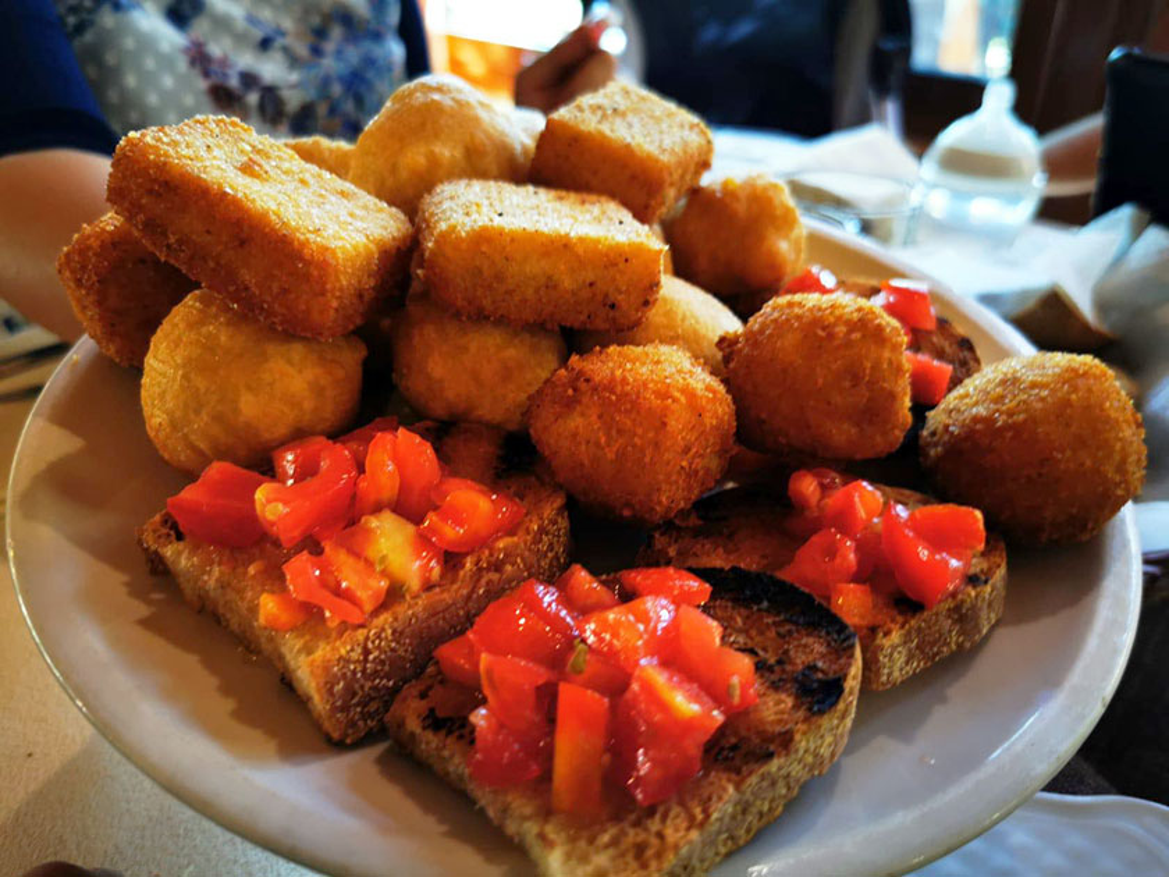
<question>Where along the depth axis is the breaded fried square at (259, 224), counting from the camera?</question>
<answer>9.8 inches</answer>
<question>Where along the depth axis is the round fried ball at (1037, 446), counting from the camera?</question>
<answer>10.3 inches</answer>
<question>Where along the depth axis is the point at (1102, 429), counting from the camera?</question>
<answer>10.2 inches</answer>
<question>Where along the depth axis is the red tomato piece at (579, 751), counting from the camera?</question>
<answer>7.9 inches</answer>
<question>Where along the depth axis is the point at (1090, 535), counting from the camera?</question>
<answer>10.3 inches</answer>
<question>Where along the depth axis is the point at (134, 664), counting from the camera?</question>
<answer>8.9 inches</answer>
